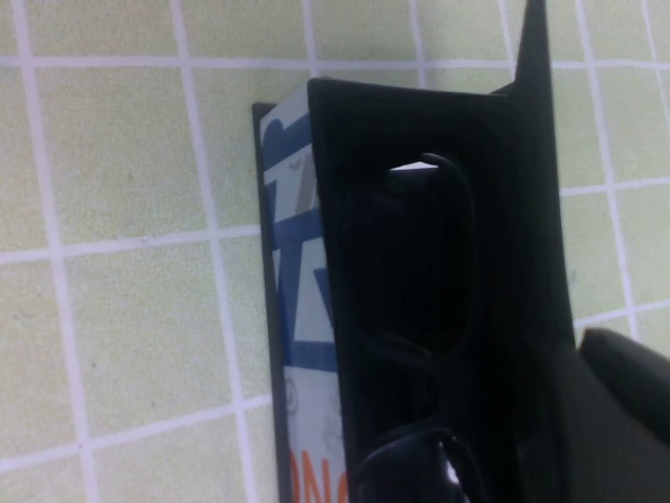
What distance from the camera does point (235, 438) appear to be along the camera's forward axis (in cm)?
17.1

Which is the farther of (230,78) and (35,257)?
(230,78)

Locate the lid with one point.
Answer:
(534,210)

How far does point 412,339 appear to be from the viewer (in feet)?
0.562

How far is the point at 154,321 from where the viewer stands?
165 millimetres

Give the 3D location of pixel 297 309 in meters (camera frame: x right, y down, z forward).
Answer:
(-0.007, 0.013, 0.165)

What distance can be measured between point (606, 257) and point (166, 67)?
16.8 cm

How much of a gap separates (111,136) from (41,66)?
2.3cm

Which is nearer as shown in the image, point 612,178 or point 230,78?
point 230,78

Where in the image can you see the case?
(298, 315)

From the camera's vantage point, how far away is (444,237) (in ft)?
0.575

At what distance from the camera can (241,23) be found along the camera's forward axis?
0.602 feet

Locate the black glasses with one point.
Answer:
(419, 263)

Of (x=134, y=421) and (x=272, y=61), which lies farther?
(x=272, y=61)

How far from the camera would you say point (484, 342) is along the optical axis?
0.569 ft

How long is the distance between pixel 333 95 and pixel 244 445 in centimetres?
9.5

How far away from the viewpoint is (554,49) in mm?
233

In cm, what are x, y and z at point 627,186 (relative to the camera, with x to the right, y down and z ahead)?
(11.5, -2.8, 24.2)

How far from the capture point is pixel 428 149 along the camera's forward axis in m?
0.169

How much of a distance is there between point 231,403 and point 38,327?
2.08 inches
